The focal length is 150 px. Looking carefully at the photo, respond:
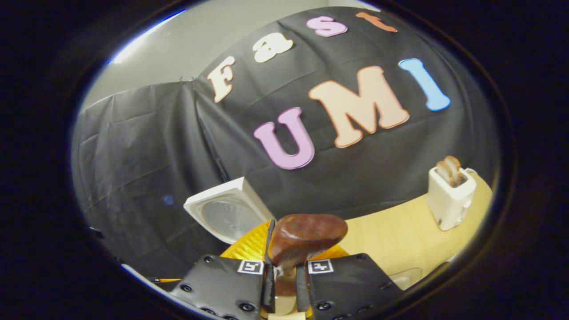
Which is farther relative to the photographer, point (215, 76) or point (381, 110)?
point (215, 76)

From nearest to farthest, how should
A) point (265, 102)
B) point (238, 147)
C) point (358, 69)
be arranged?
1. point (358, 69)
2. point (265, 102)
3. point (238, 147)

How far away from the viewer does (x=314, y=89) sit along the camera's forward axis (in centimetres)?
51.5

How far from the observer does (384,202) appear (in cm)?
55.5

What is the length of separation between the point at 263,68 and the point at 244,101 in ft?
0.77

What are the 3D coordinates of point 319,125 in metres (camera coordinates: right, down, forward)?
(0.147, -0.184, 0.566)

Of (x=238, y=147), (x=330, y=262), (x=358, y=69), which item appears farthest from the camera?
(x=238, y=147)

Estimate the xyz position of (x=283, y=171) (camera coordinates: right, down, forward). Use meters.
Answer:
(-0.006, 0.040, 0.729)

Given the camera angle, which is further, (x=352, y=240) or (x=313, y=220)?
(x=352, y=240)

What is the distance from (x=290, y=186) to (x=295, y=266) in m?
0.67

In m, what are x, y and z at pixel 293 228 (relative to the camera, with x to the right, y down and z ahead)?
(0.004, 0.034, 0.060)

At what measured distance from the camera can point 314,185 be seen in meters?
0.68

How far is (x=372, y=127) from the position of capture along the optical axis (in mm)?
476

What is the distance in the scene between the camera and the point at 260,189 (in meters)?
0.83

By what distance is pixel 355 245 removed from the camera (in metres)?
0.41

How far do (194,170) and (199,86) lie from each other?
72.9cm

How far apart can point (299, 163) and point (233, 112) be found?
52.0 centimetres

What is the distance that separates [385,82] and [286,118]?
0.49 metres

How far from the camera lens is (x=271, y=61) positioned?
54.3 centimetres

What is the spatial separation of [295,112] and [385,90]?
1.351 feet

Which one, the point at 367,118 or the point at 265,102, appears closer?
the point at 367,118

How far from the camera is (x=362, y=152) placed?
0.54m

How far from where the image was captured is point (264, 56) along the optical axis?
0.55 m
